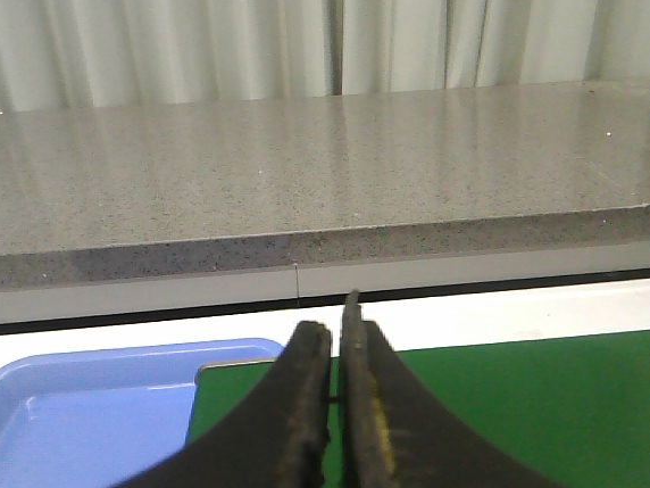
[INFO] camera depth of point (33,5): 1069 millimetres
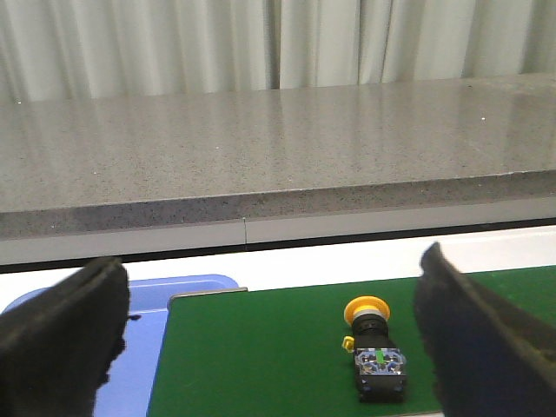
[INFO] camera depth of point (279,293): 429 millimetres
